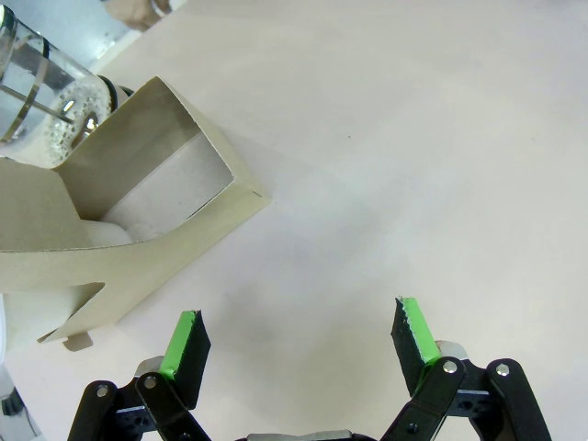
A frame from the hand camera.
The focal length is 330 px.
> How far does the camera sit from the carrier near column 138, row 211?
around 26.4 centimetres
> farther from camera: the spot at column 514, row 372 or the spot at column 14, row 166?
the spot at column 14, row 166
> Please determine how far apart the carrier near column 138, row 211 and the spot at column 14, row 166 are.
around 13.5 centimetres
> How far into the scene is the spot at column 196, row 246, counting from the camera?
around 22.7 centimetres
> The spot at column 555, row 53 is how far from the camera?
around 22.3 centimetres
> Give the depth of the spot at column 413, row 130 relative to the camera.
around 23.8 centimetres
